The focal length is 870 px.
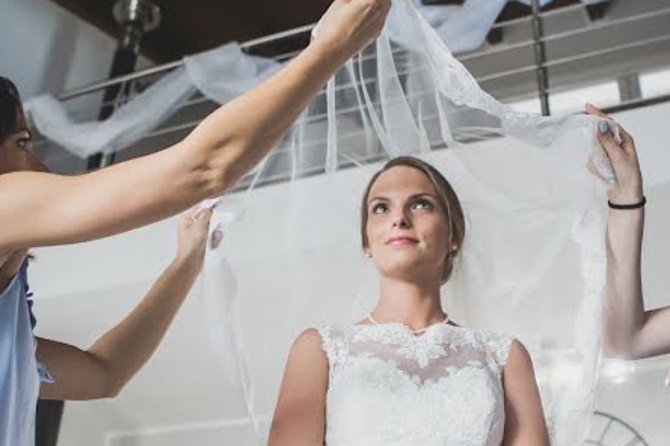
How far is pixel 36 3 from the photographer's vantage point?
22.0 ft

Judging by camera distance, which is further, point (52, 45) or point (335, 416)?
point (52, 45)

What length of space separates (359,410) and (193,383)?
179 inches

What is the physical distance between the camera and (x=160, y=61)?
24.9ft

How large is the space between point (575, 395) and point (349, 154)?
99 centimetres

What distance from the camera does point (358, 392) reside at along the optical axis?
1.59m

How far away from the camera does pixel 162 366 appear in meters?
5.67

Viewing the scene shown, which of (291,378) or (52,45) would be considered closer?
(291,378)

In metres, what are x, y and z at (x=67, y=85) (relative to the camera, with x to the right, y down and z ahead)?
(-2.00, -1.04, 6.75)

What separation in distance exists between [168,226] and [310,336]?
3107 mm

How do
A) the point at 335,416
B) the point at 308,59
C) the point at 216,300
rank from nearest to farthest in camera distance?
the point at 308,59, the point at 335,416, the point at 216,300

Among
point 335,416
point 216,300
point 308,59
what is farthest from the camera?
point 216,300

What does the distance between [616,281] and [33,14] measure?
19.4ft

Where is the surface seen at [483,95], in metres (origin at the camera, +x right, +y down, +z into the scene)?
(0.29, -0.25, 1.68)

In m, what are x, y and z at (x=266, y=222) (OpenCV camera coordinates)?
(-0.22, 0.00, 2.89)

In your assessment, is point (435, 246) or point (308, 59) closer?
point (308, 59)

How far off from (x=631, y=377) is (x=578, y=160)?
3.79 metres

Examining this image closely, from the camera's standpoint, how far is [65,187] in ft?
3.65

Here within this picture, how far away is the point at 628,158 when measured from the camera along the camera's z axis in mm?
1751

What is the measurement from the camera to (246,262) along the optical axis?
2.23 meters

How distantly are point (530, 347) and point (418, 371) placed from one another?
18.2 inches

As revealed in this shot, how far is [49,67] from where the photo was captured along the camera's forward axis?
6.63 m

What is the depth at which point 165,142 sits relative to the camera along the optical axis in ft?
22.8
